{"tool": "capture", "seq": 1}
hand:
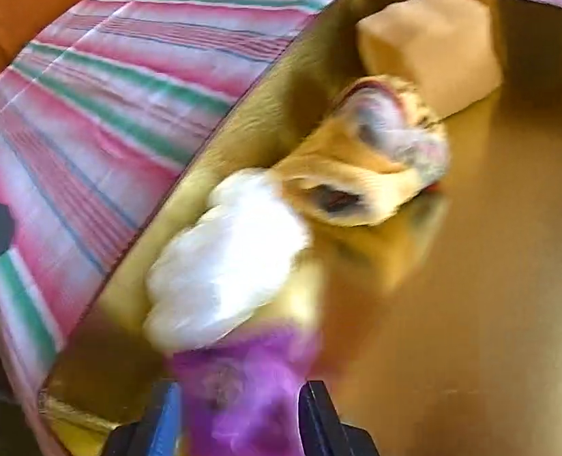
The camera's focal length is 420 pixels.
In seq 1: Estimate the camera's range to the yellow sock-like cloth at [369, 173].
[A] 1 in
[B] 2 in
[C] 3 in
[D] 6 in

D

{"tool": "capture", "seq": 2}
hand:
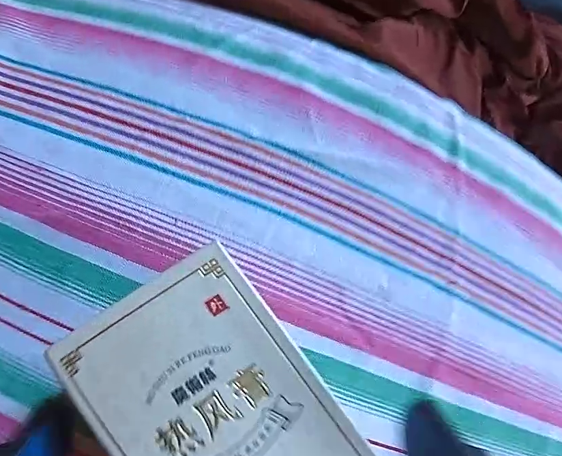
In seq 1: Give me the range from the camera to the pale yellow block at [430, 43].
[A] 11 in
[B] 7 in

B

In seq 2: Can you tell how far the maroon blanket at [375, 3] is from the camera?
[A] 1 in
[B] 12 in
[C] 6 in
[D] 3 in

B

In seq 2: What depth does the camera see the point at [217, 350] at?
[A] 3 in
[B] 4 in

B

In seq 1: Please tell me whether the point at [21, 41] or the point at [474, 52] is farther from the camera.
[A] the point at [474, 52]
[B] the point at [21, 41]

B

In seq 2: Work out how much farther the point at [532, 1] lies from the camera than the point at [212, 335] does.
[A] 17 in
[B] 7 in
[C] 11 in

A

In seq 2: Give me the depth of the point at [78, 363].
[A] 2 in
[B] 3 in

B

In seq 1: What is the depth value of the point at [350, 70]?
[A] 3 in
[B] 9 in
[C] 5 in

B

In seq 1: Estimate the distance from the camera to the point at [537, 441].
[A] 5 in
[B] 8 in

A

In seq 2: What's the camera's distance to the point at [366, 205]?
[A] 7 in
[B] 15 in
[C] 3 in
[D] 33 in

A

